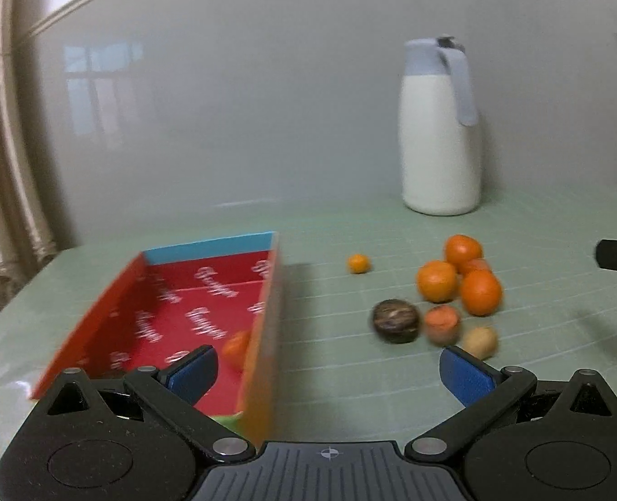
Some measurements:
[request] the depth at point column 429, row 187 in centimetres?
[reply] 47.0cm
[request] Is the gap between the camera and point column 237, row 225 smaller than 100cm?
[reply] yes
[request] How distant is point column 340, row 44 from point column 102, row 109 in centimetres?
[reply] 47.4cm
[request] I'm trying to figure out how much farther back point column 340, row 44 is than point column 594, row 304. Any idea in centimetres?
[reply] 25.3cm
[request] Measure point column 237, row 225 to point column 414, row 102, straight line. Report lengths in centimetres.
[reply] 34.6cm
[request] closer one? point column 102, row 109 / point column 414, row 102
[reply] point column 414, row 102
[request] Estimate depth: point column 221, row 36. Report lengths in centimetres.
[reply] 49.6cm
